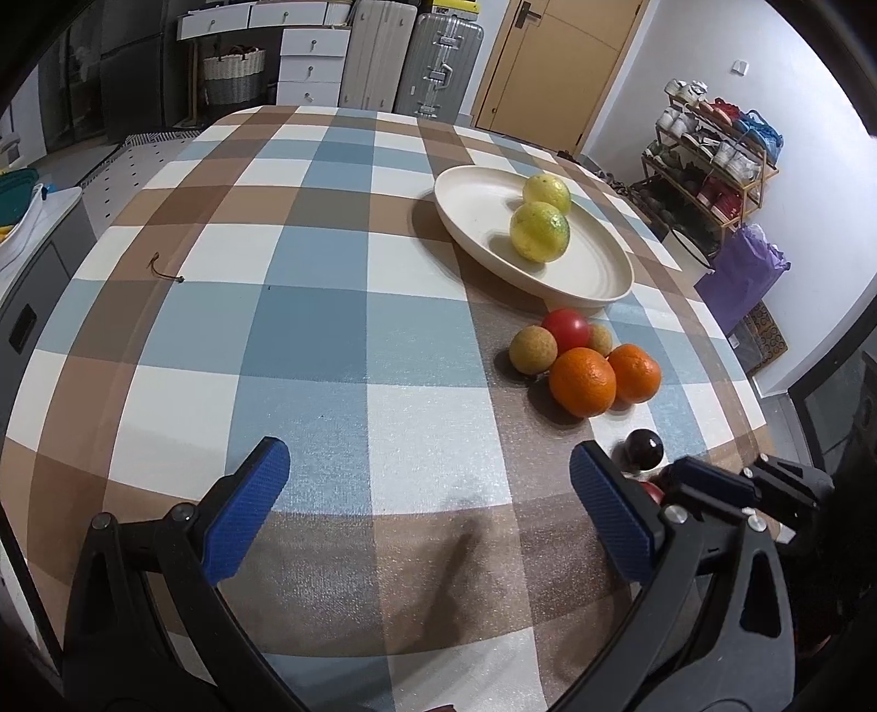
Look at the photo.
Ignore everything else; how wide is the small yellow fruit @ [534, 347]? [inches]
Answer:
I'd say 1.1 in.
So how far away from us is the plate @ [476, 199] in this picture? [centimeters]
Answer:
Approximately 30.8 cm.
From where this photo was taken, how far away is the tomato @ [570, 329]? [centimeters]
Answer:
It's roughly 19.2 cm from the lens.
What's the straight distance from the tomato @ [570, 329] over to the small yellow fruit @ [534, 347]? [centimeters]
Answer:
roughly 3.3 cm
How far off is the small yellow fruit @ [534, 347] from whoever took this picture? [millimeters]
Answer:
The depth is 179 mm.
